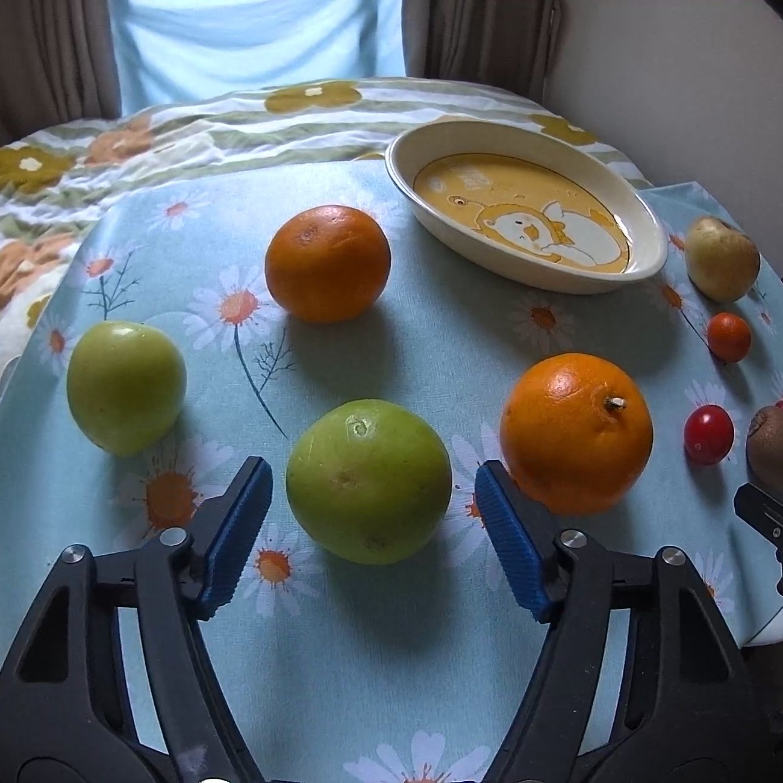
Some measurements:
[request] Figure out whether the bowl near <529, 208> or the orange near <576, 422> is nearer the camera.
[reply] Of the two, the orange near <576, 422> and the bowl near <529, 208>, the one nearest the camera is the orange.
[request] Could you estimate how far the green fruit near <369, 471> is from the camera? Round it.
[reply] The green fruit near <369, 471> appears at a camera distance of 0.09m.
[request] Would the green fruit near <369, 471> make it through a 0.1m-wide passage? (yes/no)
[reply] yes
